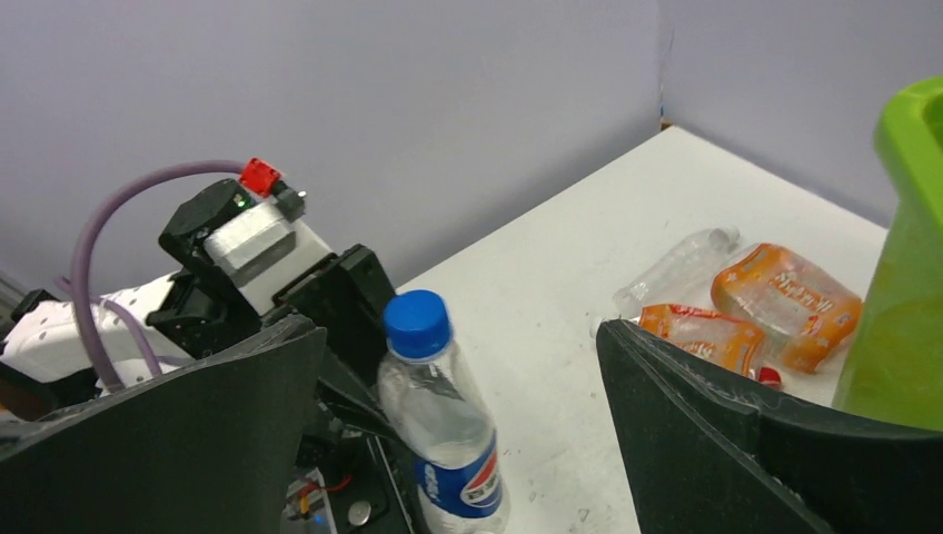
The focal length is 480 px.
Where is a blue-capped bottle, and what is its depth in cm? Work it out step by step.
Pixel: (430, 399)
Edges: (398, 433), (481, 402)
Span in the image = sqrt((481 - 398)**2 + (433 - 402)**2) = 89 px
Physical span ~ 4.9 cm
Depth = focal length * physical span / span in the image = 480 * 4.9 / 89 = 26.4 cm
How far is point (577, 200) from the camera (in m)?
0.87
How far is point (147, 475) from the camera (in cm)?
6.9
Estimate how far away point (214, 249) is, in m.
0.26
